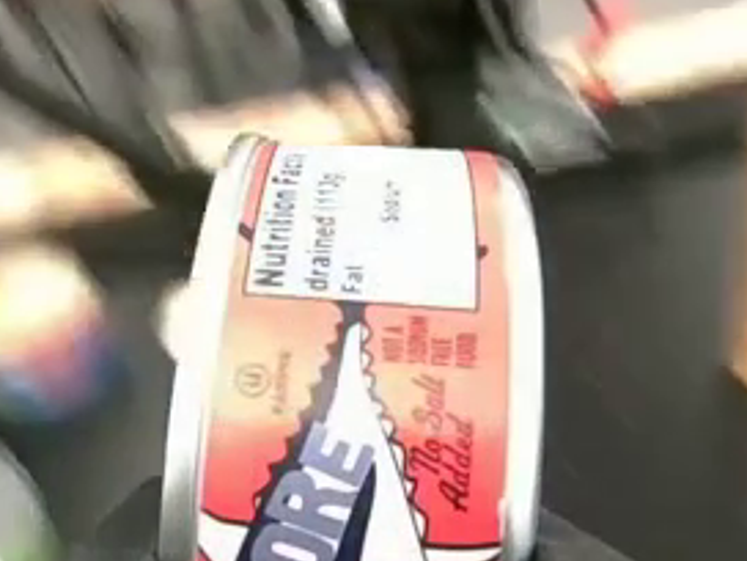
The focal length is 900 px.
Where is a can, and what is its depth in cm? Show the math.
Pixel: (355, 394)
Endpoints: (165, 463), (538, 492)
Apparent size = √((538 − 165)² + (492 − 463)²) = 374 px
Real size ≈ 3.5 cm
Distance = focal length × real size ÷ apparent size = 900 × 3.5 ÷ 374 = 8.4 cm
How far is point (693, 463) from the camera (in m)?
0.342
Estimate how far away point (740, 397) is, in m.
0.364
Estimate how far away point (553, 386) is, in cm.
39.5
